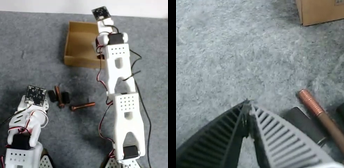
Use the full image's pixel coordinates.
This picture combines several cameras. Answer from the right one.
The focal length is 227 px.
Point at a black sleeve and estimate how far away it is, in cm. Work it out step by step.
Location: (305, 124)
Edge pixels: (287, 110), (326, 140)
Apparent size = sqrt((326 - 287)**2 + (140 - 110)**2) = 49 px
Physical size ~ 3.6 cm
Distance from the camera = focal length * physical size / apparent size = 227 * 3.6 / 49 = 16.7 cm
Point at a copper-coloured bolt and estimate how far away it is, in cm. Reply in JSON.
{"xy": [331, 130], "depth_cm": 17.1}
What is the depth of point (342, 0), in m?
0.223
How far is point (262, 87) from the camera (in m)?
0.214
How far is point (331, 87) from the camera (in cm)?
19.9
